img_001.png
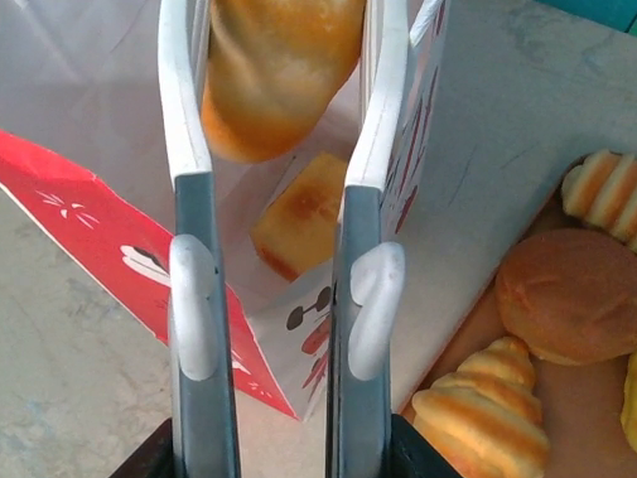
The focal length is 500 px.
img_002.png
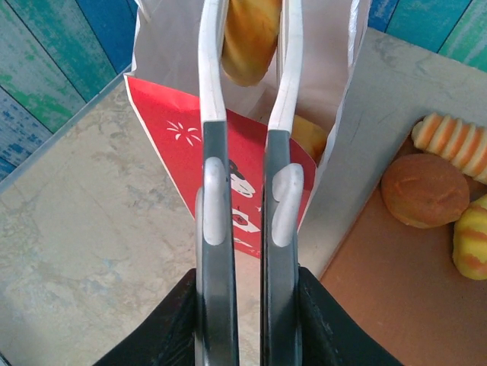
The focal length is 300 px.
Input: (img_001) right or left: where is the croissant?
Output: Right
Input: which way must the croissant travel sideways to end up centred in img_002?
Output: Left
